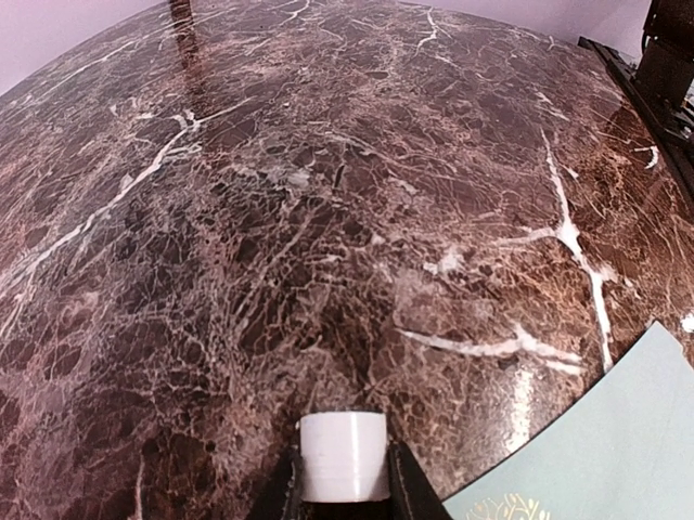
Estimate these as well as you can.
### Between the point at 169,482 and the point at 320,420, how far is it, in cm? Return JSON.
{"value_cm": 5.4}

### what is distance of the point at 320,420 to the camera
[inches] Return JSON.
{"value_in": 3.4}

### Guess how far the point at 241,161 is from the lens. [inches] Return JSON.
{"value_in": 7.2}

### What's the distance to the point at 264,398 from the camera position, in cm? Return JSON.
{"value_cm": 11.0}

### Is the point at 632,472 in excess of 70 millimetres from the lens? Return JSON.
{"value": true}

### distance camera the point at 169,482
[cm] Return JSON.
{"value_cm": 9.1}

